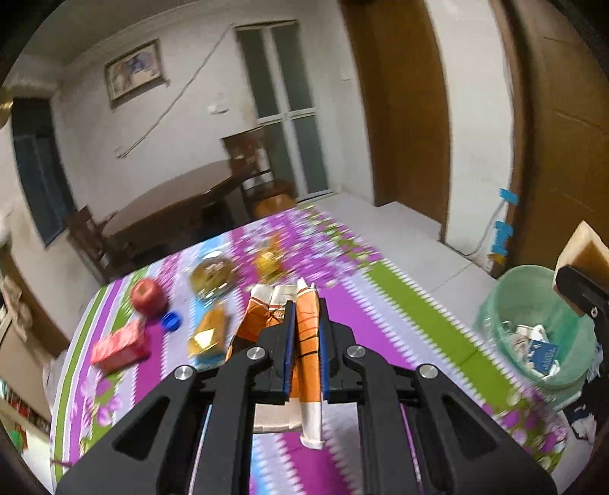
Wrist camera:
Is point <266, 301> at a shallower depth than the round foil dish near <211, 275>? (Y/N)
Y.

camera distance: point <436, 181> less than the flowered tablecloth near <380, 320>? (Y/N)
N.

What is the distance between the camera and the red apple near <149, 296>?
Roughly 34.9cm from the viewpoint.

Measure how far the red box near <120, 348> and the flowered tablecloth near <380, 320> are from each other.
~40.6cm

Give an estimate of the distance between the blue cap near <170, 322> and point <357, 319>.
approx 31.3cm

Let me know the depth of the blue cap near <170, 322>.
Approximately 34.7cm.

